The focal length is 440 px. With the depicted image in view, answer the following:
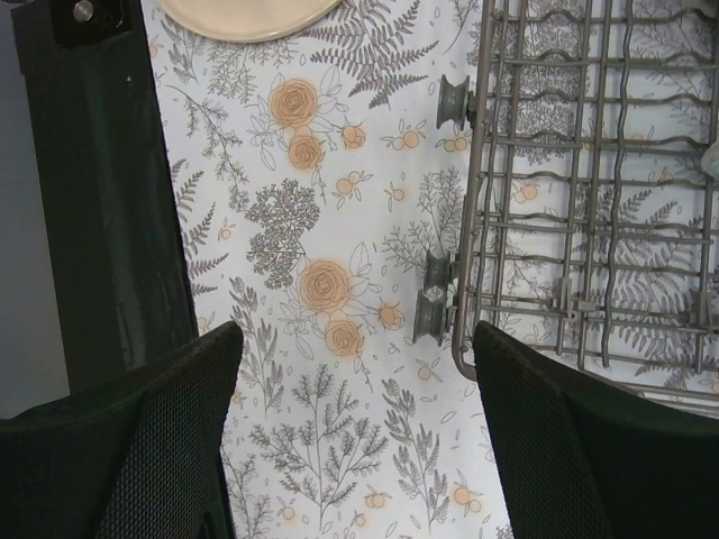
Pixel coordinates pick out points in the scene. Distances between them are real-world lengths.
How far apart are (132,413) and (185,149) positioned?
1.075 feet

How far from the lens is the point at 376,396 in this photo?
0.324 metres

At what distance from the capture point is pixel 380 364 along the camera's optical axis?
32.5cm

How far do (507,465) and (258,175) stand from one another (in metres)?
0.293

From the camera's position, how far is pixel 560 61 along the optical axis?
0.312 metres

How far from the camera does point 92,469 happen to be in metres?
0.067

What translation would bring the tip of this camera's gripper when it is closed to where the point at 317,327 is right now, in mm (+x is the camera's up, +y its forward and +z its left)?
(-21, 185, 31)

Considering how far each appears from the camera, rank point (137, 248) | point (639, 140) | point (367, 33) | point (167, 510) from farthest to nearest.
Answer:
1. point (137, 248)
2. point (367, 33)
3. point (639, 140)
4. point (167, 510)

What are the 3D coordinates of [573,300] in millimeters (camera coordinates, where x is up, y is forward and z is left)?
(-17, 296, -144)

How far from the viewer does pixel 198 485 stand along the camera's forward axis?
4.32 inches

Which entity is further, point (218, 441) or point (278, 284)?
point (278, 284)

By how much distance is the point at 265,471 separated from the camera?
0.335 meters

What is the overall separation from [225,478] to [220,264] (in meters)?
0.168

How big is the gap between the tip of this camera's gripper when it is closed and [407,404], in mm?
190

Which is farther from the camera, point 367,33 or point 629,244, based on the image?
point 367,33

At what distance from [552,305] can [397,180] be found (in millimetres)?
141

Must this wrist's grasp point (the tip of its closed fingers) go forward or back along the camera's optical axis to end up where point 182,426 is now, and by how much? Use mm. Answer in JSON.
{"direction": "back", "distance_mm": 49}

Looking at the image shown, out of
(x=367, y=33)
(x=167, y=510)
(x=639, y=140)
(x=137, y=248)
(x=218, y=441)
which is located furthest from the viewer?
(x=137, y=248)

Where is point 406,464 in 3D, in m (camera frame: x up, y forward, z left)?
(-0.137, 0.317, -0.033)

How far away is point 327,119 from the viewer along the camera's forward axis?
1.124 feet

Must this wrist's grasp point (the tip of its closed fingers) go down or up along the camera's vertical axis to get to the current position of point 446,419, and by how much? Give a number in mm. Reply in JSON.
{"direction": "down", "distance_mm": 84}

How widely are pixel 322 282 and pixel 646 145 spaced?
0.246m

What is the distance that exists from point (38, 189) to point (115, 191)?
0.251 feet

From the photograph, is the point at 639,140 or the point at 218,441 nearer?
the point at 218,441

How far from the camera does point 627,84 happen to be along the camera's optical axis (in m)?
0.304

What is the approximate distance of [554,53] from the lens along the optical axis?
30.8cm

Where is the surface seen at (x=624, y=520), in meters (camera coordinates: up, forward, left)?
(-0.038, 0.067, -0.040)
